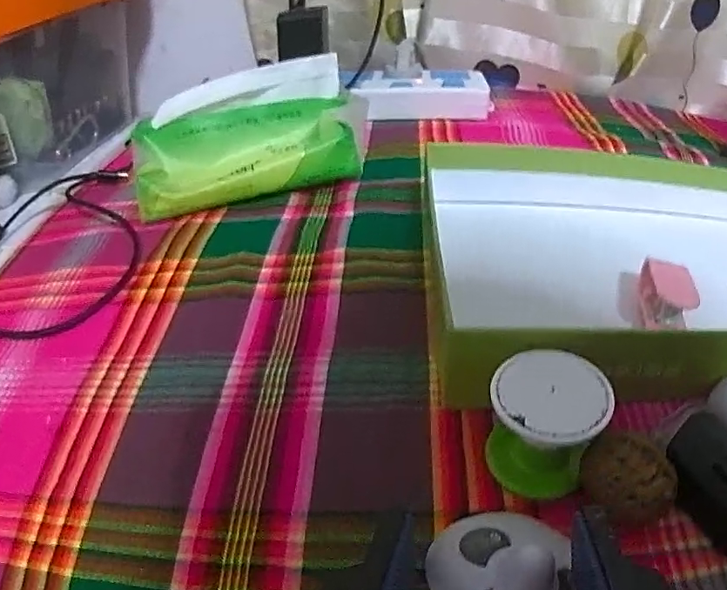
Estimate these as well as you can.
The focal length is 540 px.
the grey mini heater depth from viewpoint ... no grey mini heater in view
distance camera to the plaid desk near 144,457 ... 16.9cm
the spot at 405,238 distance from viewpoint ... 26.2cm
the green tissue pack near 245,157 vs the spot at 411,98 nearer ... the green tissue pack near 245,157
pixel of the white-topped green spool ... 549,426
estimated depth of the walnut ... 12.2cm
